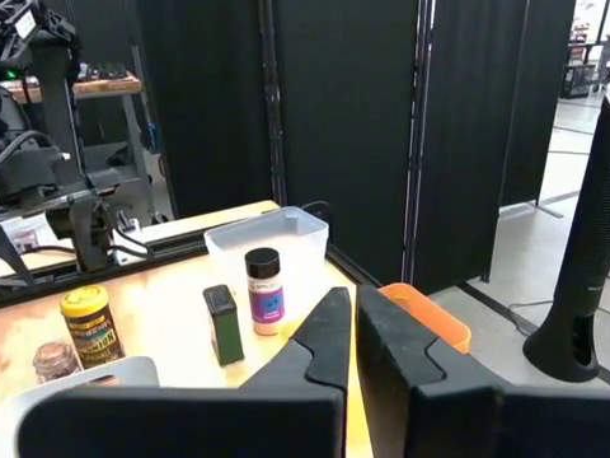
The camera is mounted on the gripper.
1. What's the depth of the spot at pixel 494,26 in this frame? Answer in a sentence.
The spot at pixel 494,26 sits about 1.56 m away.
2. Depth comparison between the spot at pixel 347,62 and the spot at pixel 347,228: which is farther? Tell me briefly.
The spot at pixel 347,228, I'd say.
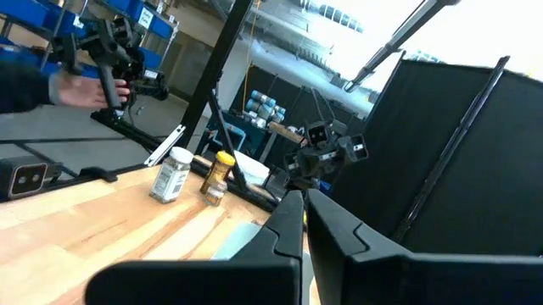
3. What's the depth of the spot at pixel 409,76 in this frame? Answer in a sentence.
The spot at pixel 409,76 sits about 1.58 m away.
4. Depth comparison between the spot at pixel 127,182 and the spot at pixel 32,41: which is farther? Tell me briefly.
The spot at pixel 32,41, I'd say.
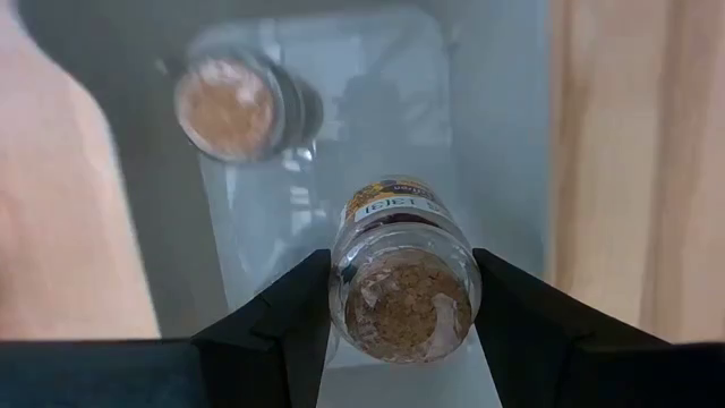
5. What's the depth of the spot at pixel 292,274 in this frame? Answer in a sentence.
The spot at pixel 292,274 sits about 0.09 m away.
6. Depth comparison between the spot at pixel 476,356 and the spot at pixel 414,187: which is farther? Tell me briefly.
The spot at pixel 476,356, I'd say.
